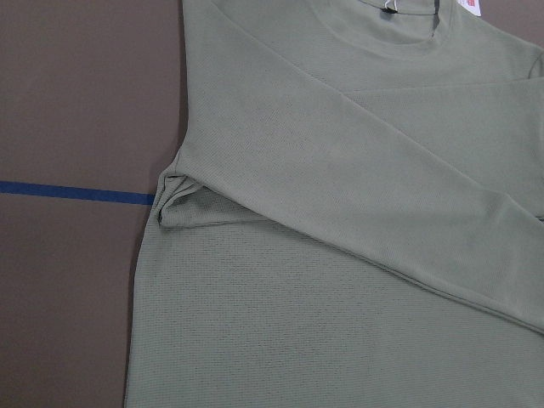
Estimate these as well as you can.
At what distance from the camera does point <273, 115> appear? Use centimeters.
40.7 centimeters.
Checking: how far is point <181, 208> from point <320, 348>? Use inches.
6.9 inches.
